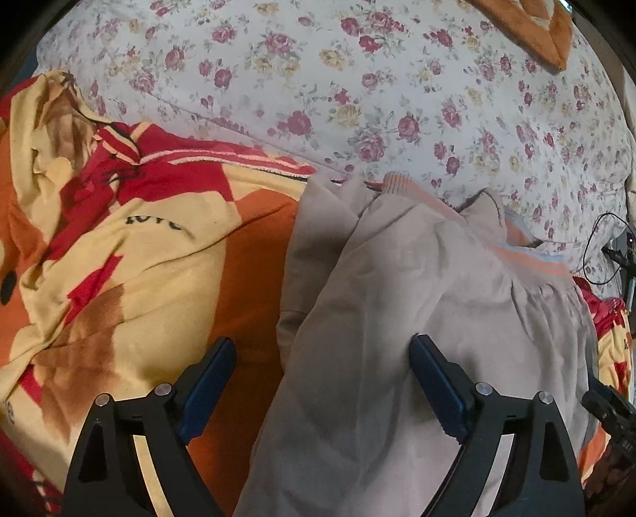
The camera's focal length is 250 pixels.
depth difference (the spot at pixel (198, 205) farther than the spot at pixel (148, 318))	59 mm
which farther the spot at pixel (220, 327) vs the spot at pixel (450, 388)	the spot at pixel (220, 327)
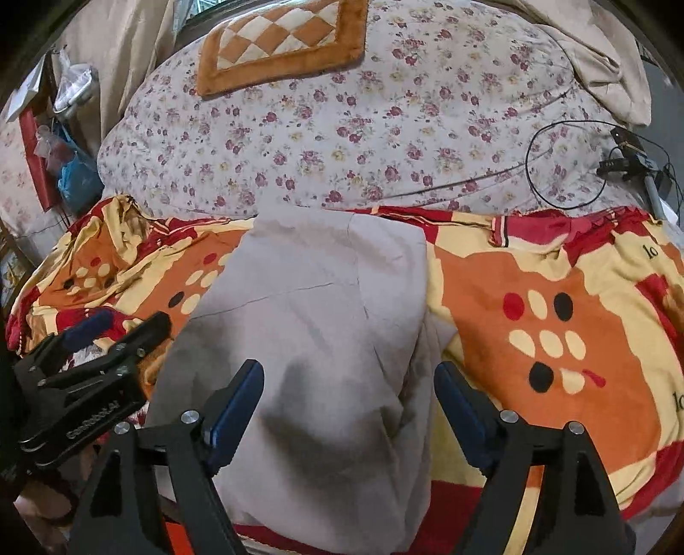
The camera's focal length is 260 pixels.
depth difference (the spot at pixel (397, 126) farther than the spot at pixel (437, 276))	141 mm
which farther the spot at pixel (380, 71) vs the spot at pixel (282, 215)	the spot at pixel (380, 71)
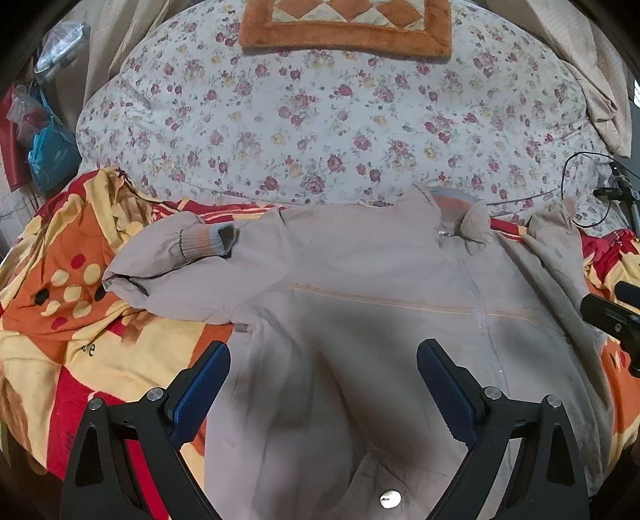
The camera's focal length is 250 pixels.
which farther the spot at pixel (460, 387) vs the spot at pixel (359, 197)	the spot at pixel (359, 197)
